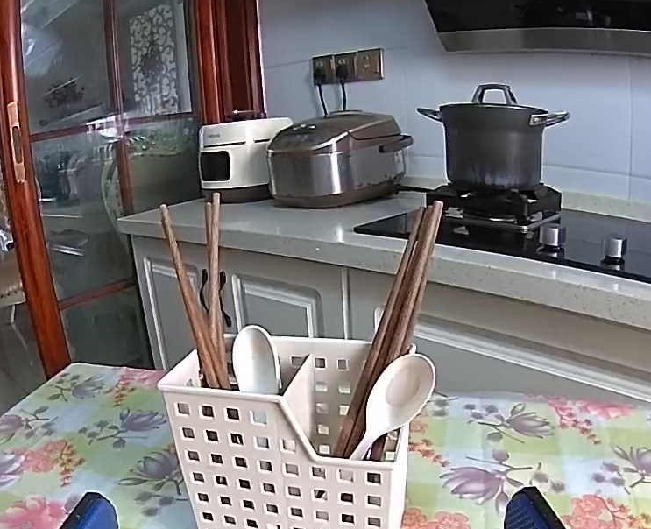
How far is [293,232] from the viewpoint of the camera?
1.026m

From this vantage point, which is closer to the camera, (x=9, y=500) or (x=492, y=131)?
(x=9, y=500)

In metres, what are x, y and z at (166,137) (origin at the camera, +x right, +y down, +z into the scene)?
(-0.519, -0.432, 1.712)

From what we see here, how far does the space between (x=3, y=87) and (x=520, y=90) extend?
1.316 m

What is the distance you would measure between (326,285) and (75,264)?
92.1cm

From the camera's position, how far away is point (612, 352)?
2.126ft

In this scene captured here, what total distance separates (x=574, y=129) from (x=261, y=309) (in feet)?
2.719

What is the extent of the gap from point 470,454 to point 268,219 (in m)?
0.806

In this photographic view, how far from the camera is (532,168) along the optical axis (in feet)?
3.111

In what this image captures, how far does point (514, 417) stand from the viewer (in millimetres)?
523

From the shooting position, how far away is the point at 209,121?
5.757 ft

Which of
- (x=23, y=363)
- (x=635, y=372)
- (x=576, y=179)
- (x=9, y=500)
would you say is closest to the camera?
(x=9, y=500)

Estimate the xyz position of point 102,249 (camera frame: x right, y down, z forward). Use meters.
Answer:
(-0.690, -0.065, 1.586)

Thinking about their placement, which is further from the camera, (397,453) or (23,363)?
(23,363)

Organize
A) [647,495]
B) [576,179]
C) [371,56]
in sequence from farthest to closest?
[371,56] > [576,179] > [647,495]

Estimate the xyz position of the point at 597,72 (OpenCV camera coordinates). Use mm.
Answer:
(609, -461, 1071)

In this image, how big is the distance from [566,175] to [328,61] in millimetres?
781

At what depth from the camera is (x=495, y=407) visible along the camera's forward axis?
546mm

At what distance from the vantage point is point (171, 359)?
1462 millimetres

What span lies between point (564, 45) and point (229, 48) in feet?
3.688

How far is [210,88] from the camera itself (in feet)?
5.691

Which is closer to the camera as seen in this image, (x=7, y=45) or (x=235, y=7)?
(x=7, y=45)

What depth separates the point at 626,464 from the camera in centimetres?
42.6
